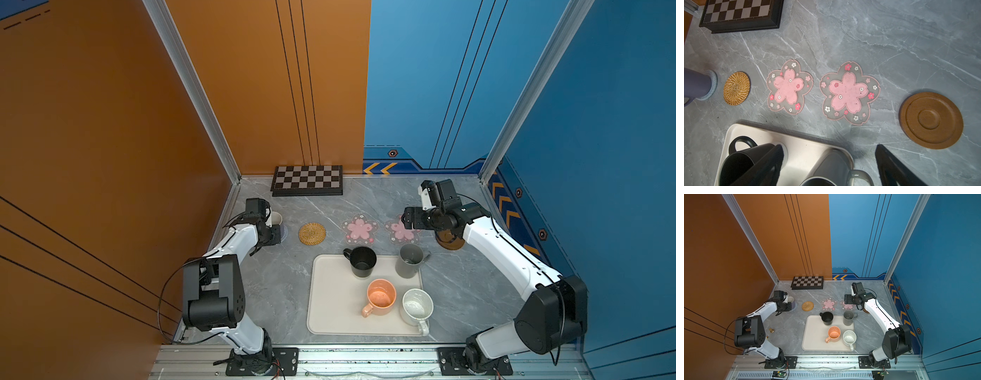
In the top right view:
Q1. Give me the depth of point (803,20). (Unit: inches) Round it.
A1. around 13 in

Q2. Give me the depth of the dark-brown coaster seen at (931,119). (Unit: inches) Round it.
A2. around 9 in

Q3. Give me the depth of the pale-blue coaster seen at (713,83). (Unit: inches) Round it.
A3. around 15 in

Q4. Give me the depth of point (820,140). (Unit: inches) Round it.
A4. around 11 in

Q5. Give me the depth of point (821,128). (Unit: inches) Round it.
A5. around 11 in

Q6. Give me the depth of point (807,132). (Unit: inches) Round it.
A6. around 11 in

